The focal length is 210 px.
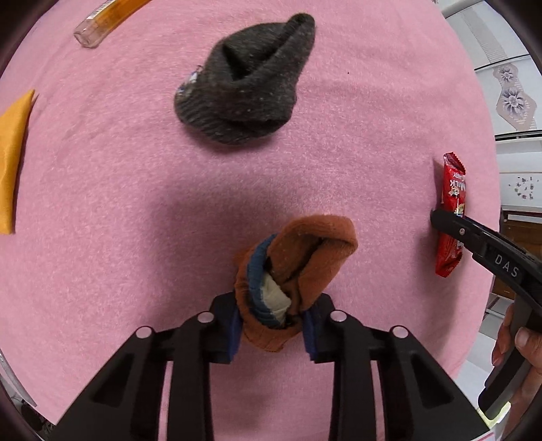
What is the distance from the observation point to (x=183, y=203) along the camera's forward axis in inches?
3.97

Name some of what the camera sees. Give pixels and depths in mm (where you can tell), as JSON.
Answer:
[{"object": "bunched brown sock", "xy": [305, 258], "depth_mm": 84}, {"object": "folded yellow cloth", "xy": [12, 159]}, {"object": "dark grey sock", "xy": [244, 88], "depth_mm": 57}]

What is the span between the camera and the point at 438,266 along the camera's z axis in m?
0.137

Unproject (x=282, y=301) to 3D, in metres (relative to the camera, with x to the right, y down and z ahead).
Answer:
(0.004, 0.031, 0.084)

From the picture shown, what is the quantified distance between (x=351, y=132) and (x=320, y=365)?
0.165 metres

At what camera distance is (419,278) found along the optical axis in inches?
5.64

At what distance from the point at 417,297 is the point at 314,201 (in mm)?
134

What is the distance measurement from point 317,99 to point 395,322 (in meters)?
0.180

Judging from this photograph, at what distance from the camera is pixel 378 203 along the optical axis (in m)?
0.126

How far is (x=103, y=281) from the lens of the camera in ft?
0.299

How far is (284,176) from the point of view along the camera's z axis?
11.1 centimetres

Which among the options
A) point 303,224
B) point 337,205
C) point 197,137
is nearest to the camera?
point 303,224

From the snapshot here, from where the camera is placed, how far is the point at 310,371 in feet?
0.414

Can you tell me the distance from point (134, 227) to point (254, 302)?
74mm

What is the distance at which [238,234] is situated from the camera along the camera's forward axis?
109mm

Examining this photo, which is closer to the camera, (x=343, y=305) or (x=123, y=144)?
(x=123, y=144)

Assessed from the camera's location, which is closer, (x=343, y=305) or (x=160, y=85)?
(x=160, y=85)

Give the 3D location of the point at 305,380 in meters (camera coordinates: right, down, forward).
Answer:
(0.025, 0.117, 0.126)
